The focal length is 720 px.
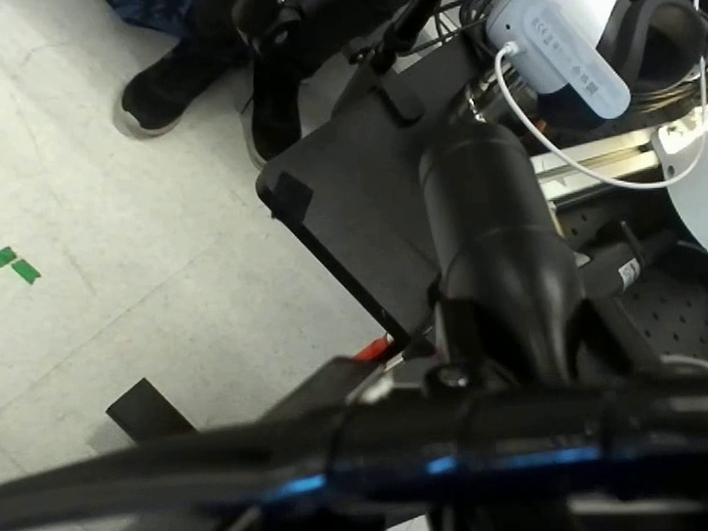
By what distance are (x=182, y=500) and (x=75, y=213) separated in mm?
1232

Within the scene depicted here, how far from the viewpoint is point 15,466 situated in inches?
40.80

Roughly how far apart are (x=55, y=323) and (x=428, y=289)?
83.0 cm

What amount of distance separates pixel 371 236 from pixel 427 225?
5.2cm

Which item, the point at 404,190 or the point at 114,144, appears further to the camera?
the point at 114,144

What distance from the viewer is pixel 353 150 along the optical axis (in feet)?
1.754

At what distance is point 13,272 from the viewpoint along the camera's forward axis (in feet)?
3.782

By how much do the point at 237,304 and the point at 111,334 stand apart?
22.4 centimetres

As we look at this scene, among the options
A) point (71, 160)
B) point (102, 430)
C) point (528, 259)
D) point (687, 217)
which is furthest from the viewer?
point (71, 160)

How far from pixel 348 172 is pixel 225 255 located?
857 millimetres

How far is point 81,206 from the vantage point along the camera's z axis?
1253 millimetres

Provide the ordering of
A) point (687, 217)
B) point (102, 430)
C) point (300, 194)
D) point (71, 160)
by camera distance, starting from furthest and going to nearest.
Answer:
point (71, 160) > point (102, 430) > point (687, 217) > point (300, 194)

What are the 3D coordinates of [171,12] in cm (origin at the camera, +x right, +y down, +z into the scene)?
(-35.0, -49.0, 142.4)

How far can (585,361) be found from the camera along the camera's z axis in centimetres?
14.8

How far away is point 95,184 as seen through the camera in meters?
1.282

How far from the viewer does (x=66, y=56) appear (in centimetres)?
137.0

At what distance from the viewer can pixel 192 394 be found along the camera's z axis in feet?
3.933

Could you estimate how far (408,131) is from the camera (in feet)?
1.890

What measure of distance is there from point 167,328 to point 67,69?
524mm

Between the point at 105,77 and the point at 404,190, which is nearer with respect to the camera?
the point at 404,190

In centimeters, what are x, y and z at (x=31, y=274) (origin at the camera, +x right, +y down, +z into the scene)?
(-50.1, 1.5, 116.4)

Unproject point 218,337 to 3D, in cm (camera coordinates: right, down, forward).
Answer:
(-23.3, 12.5, 126.3)

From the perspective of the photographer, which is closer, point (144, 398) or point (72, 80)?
point (144, 398)
